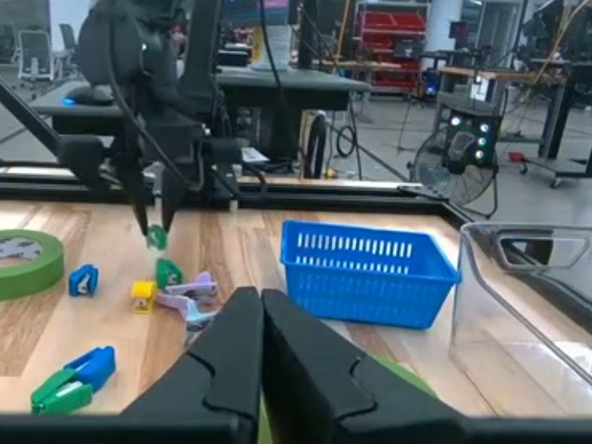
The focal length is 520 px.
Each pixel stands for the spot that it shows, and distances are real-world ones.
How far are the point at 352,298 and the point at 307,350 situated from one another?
0.402 meters

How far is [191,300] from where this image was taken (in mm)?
451

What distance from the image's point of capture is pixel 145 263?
551 mm

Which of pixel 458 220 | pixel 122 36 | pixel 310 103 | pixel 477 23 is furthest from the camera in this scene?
pixel 477 23

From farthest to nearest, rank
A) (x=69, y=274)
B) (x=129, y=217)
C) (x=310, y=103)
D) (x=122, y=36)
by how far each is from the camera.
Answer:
(x=310, y=103) → (x=129, y=217) → (x=69, y=274) → (x=122, y=36)

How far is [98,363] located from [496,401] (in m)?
0.290

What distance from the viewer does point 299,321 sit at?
8.6 centimetres

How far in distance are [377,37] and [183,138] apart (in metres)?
4.221

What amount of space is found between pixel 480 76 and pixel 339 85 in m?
3.066

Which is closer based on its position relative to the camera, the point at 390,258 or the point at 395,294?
the point at 395,294

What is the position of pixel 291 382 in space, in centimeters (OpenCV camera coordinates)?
(-0.1, 2.3, 7.6)

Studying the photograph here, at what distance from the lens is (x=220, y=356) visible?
0.071 metres

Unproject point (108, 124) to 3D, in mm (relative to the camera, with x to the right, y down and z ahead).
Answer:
(-409, -214, 1080)

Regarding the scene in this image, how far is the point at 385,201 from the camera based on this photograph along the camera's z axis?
812 millimetres

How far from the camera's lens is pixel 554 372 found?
454 mm

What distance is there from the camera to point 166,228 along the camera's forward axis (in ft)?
1.825

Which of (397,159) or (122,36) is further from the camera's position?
(397,159)

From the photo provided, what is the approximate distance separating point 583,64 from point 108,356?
425.6 cm

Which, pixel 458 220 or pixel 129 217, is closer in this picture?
pixel 129 217

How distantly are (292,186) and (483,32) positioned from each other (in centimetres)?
396.1

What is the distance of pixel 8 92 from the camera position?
2.142 ft

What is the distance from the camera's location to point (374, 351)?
17.55 inches

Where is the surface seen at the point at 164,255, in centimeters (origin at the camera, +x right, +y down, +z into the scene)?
(-15.1, 3.8, 57.6)
